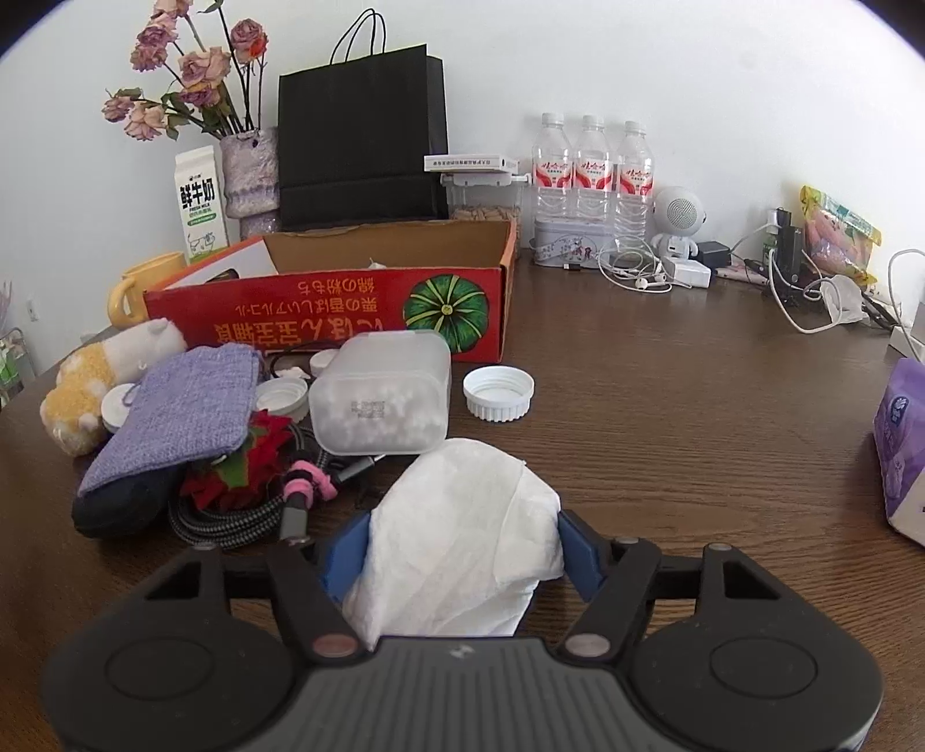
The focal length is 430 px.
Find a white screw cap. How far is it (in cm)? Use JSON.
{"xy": [498, 394], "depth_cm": 24.4}
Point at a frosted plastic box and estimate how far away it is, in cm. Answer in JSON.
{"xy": [382, 400], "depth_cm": 18.5}
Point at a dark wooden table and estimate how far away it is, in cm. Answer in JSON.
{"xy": [665, 405], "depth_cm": 25.7}
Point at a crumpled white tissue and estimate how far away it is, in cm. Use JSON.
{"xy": [463, 521], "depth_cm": 12.6}
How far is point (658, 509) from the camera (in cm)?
18.3
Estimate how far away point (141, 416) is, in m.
0.185
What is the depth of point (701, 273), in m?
0.483
